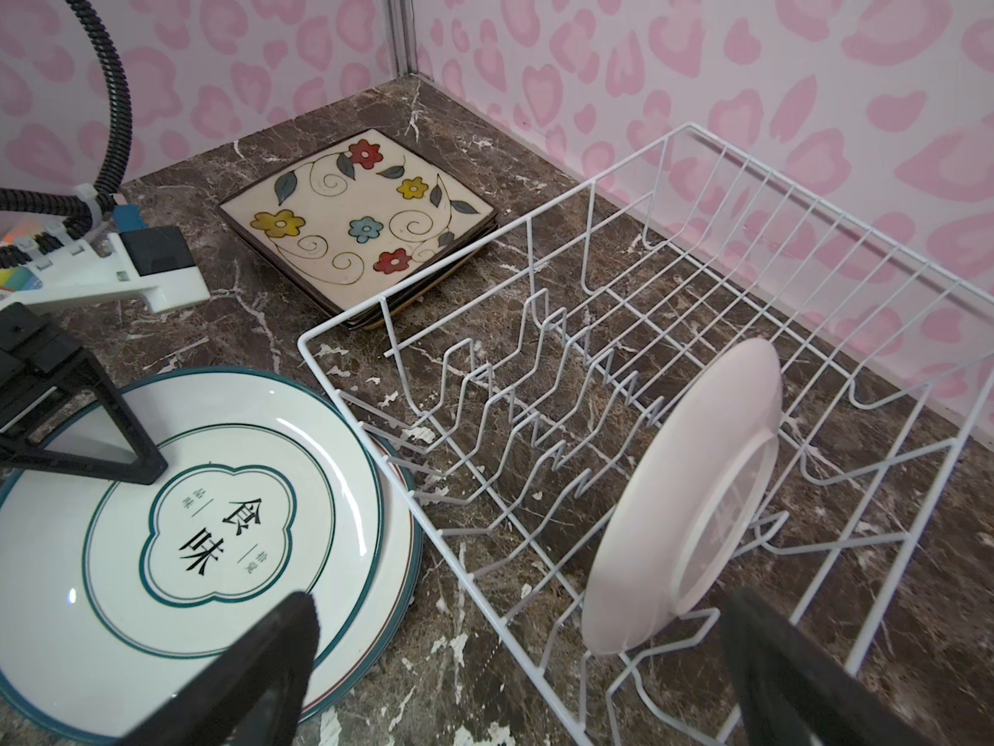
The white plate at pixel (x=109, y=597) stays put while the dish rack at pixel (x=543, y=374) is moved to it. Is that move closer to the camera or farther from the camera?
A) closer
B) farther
A
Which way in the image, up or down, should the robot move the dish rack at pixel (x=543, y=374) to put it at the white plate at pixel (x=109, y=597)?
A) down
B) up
A
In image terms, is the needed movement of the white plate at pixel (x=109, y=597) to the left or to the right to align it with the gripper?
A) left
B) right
B
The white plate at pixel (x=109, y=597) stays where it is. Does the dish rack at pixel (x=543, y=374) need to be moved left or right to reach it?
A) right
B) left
B
